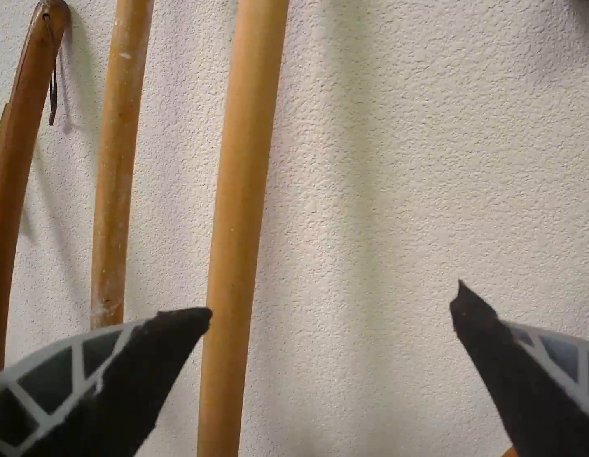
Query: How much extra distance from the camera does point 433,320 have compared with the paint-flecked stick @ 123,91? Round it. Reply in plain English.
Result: 6 cm.
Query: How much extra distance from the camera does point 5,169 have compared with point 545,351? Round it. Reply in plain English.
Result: 27 cm.
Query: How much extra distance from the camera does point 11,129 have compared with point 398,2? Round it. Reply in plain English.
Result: 9 cm.
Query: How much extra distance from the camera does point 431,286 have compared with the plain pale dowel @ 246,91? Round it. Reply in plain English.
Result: 8 cm.
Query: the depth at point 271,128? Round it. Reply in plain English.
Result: 24 cm, roughly.
